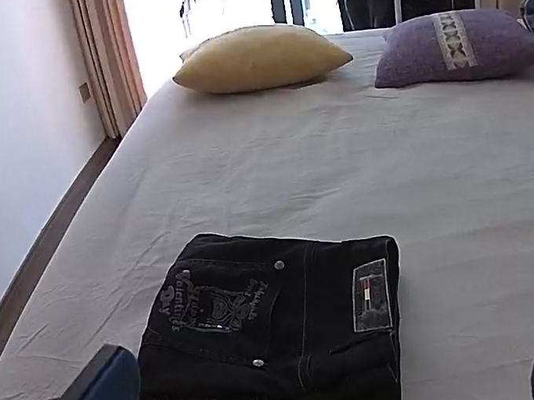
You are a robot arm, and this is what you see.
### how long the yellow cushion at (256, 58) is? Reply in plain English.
Maybe 40.9 cm.

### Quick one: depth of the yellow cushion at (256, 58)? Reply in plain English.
The camera is 117.2 cm from the yellow cushion at (256, 58).

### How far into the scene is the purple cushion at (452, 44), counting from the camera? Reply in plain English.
Close to 115.7 cm.

